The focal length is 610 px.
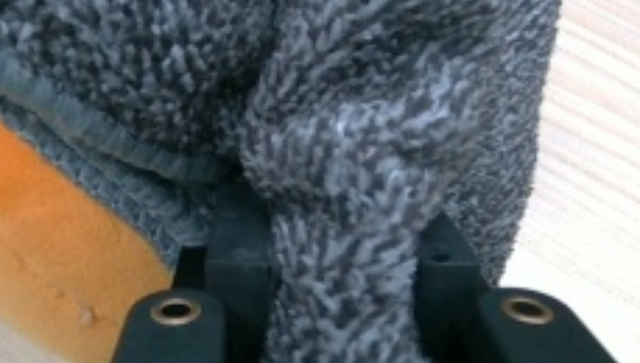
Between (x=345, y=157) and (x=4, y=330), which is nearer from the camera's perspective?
(x=345, y=157)

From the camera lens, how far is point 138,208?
95 millimetres

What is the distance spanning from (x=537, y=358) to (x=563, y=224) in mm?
166

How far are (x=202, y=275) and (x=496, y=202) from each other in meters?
0.066

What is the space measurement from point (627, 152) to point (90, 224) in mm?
208

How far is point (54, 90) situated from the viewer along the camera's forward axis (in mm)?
77

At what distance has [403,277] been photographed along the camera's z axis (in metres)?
0.076

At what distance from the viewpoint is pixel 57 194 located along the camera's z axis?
0.102 metres

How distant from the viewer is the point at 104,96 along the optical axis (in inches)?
3.13

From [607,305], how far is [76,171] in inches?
7.15

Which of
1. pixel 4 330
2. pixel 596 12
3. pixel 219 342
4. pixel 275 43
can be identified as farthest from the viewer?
pixel 596 12

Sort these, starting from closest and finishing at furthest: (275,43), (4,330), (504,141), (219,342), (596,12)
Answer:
(219,342), (275,43), (504,141), (4,330), (596,12)

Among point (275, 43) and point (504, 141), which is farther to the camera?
point (504, 141)

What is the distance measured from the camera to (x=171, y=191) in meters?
0.095

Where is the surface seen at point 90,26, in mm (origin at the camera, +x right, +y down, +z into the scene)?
(-29, -20, 74)

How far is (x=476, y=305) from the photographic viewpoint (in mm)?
75

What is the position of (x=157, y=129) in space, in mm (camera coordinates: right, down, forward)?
(-23, -7, 85)

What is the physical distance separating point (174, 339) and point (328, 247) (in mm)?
22

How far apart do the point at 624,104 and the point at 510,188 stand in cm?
15.4

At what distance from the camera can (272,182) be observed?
8.0 centimetres

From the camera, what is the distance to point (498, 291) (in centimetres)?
7.8

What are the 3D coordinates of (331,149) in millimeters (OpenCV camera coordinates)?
(1, -4, 75)
